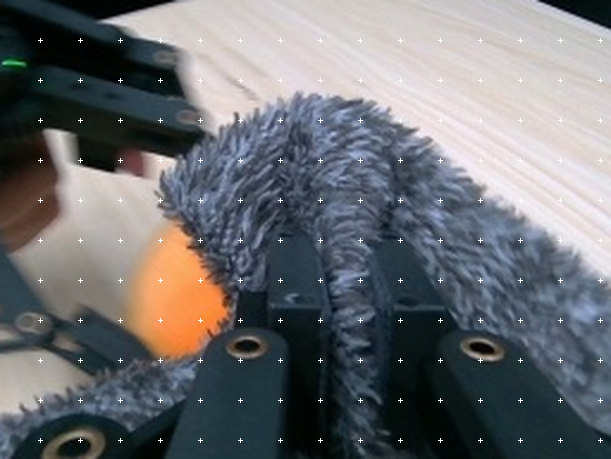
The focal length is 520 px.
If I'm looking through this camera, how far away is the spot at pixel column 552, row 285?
Maybe 9.7 centimetres.

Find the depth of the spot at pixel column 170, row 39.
It's roughly 45.7 centimetres from the lens.

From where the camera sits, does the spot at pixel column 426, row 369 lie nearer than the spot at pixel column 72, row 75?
yep

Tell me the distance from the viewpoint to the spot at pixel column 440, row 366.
6.9 centimetres or so.

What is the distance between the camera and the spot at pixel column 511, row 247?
Roughly 10.1 centimetres.

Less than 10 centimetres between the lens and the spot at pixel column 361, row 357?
yep

